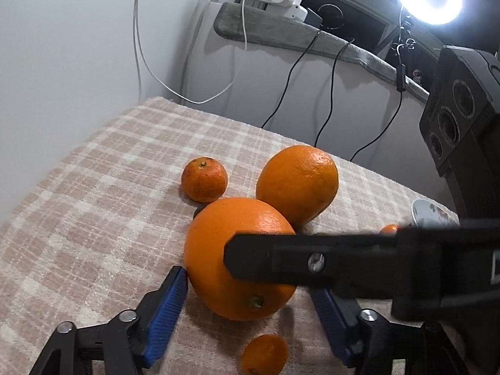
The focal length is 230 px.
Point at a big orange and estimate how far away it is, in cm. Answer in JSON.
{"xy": [298, 181], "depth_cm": 16.0}
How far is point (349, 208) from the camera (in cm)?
25.3
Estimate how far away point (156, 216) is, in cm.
16.9
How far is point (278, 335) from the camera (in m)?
0.128
